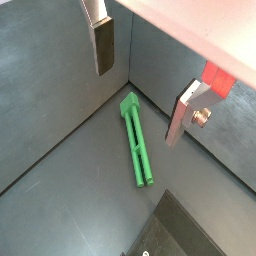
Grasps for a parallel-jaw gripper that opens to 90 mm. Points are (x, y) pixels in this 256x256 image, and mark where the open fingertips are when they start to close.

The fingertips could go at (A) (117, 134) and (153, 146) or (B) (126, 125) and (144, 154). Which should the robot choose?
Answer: A

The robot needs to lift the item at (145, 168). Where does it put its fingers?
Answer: [[123, 143], [146, 139]]

